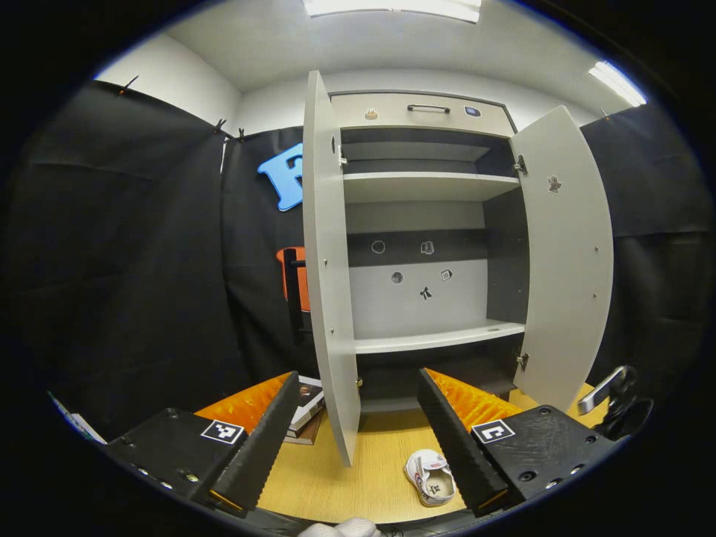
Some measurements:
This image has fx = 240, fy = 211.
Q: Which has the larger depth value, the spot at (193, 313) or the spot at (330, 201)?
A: the spot at (193, 313)
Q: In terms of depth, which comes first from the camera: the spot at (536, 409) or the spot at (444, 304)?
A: the spot at (536, 409)
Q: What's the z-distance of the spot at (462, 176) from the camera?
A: 18.3 inches
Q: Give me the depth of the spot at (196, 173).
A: 27.6 inches
